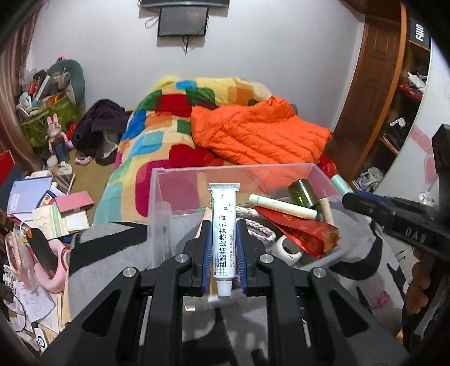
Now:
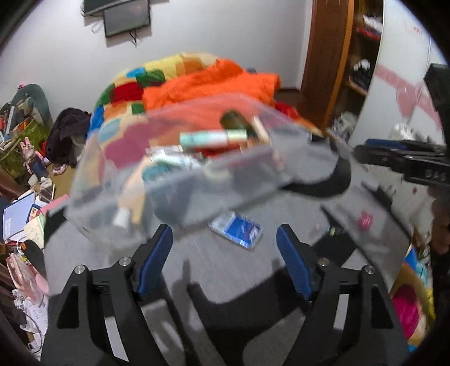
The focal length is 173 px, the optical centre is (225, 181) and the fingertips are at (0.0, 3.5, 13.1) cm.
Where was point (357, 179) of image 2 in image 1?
[385, 259]
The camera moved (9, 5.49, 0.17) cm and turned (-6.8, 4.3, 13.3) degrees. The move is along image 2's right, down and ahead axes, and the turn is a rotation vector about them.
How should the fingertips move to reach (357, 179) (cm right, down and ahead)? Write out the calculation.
In image 1: (385, 259)
Lens distortion: too large to triangulate
Estimated depth ≈ 22.6 cm
Right of the camera ≈ 22.1 cm
Down from the camera ≈ -0.4 cm
Offset = (right, down, depth) - fingertips = (22.1, -0.4, 22.6) - (0.0, 3.5, 13.1) = (22.1, -3.9, 9.5) cm
Between the fingers? no
